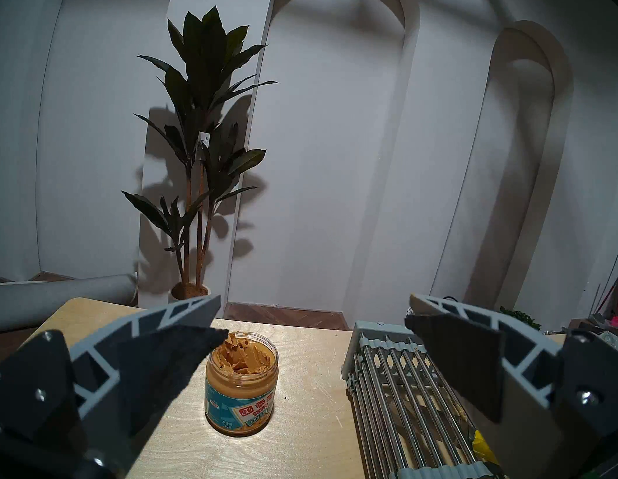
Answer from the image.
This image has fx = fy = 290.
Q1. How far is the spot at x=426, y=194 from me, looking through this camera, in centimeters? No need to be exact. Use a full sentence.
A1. The spot at x=426, y=194 is at a depth of 162cm.

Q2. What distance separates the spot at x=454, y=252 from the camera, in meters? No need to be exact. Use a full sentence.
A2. In camera coordinates, the spot at x=454, y=252 has a depth of 1.98m.

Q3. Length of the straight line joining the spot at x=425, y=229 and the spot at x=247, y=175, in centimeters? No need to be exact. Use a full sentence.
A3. distance from the spot at x=425, y=229 to the spot at x=247, y=175 is roughly 112cm

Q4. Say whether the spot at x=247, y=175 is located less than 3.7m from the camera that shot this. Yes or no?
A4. yes

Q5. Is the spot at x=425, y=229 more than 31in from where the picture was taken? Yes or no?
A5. yes

